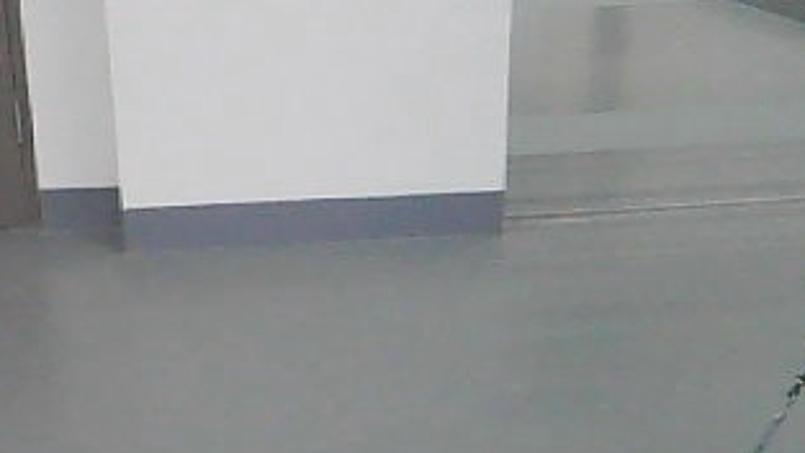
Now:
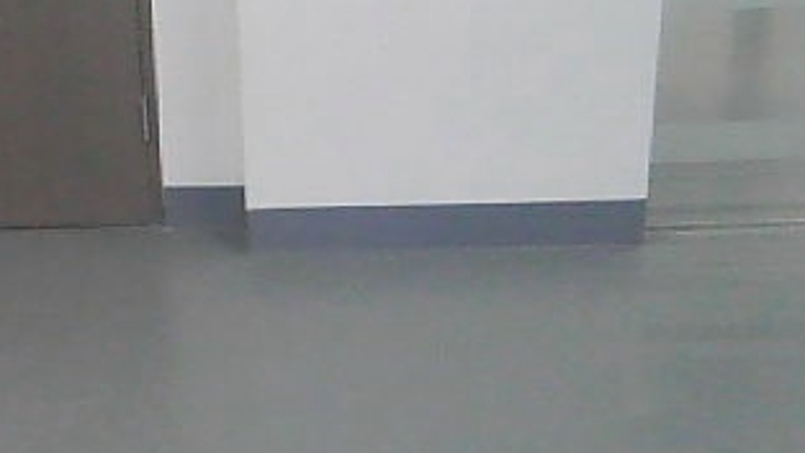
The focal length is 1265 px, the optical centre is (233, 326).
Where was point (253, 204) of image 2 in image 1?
[128, 204]
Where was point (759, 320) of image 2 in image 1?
[610, 300]
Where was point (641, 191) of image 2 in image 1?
[500, 183]
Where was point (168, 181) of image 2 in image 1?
[43, 183]
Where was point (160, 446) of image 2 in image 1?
[41, 441]
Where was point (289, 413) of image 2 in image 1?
[167, 404]
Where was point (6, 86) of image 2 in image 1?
out of view
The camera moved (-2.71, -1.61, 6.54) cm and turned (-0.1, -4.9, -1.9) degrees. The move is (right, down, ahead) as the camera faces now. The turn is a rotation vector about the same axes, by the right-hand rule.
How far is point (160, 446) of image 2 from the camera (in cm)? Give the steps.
In image 1: (41, 441)
Lens distortion: small
Corrected for the turn = (41, 441) rotated by (0.1, 4.9, 1.9) degrees = (147, 433)
Disparity in x = 147 − 160 = -13 px
Pixels from centre = 147 − 233 = -86 px
Depth = (focal length × move right − pixels from centre × move ahead) / disparity = (1265 × (-2.71) − (-86) × 6.54) / (-13) = (-3428.15 − (-562.44)) / (-13) = -2865.71 / (-13) = 220.4 cm
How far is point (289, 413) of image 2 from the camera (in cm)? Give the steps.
In image 1: (167, 404)
Lens distortion: small
Corrected for the turn = (167, 404) rotated by (0.1, 4.9, 1.9) degrees = (273, 401)
Disparity in x = 273 − 289 = -16 px
Pixels from centre = 273 − 233 = 40 px
Depth = (focal length × move right − pixels from centre × move ahead) / disparity = (1265 × (-2.71) − 40 × 6.54) / (-16) = (-3428.15 − 261.6) / (-16) = -3689.75 / (-16) = 230.6 cm
